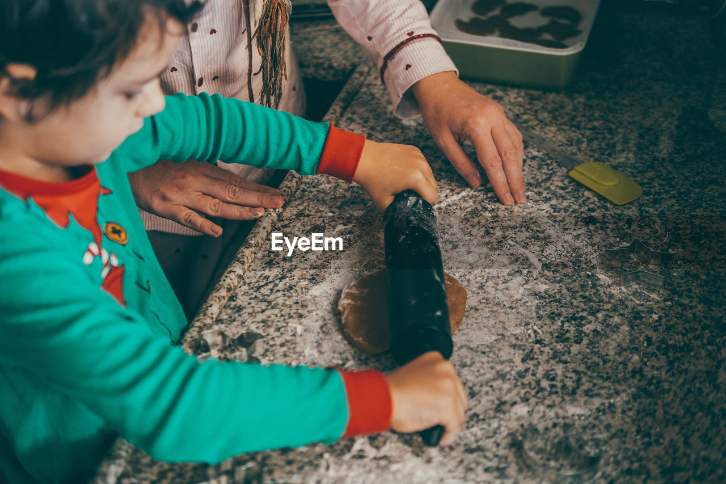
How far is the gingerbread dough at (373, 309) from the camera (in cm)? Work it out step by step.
Opposite edges: (341, 326), (466, 290)
Physical size across the view ≈ 17.3 cm
Size in the image = sqrt((466 - 341)^2 + (326 - 290)^2) = 130 px
Focal length ≈ 490 px
Distance from the camera = focal length * physical size / size in the image = 490 * 17.3 / 130 = 65.2 cm
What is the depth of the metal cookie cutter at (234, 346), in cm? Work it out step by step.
Opposite edges: (196, 345), (264, 349)
Physical size across the view ≈ 8.5 cm
Size in the image = sqrt((264 - 196)^2 + (349 - 345)^2) = 68 px
Distance from the camera = focal length * physical size / size in the image = 490 * 8.5 / 68 = 61.2 cm
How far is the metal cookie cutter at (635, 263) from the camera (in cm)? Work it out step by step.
Opposite edges: (604, 263), (671, 263)
Physical size across the view ≈ 9.8 cm
Size in the image = 671 - 604 = 67 px
Distance from the camera = focal length * physical size / size in the image = 490 * 9.8 / 67 = 71.7 cm
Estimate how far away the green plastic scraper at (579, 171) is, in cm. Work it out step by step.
Opposite edges: (516, 124), (640, 197)
Physical size across the view ≈ 25.1 cm
Size in the image = sqrt((640 - 516)^2 + (197 - 124)^2) = 144 px
Distance from the camera = focal length * physical size / size in the image = 490 * 25.1 / 144 = 85.4 cm
